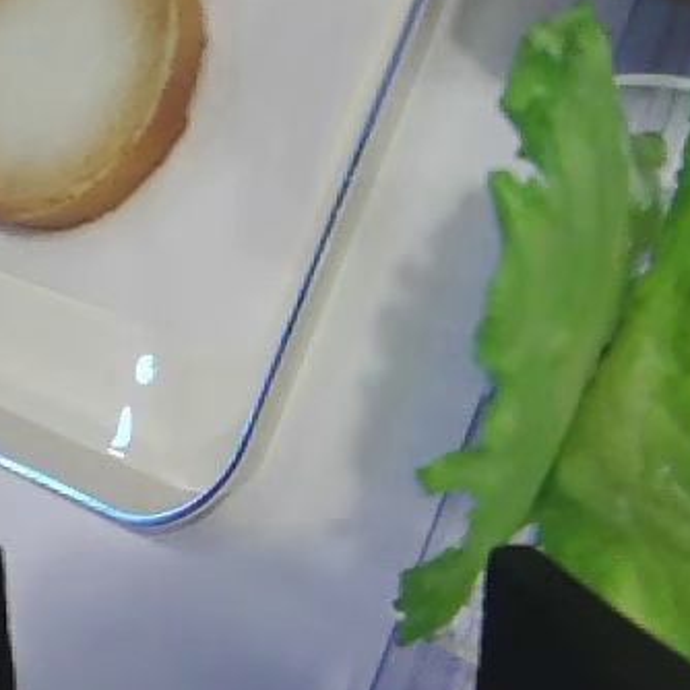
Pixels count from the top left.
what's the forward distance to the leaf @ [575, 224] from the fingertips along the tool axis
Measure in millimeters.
27 mm
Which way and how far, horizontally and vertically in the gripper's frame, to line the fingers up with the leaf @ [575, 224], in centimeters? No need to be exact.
Right 4 cm, up 4 cm
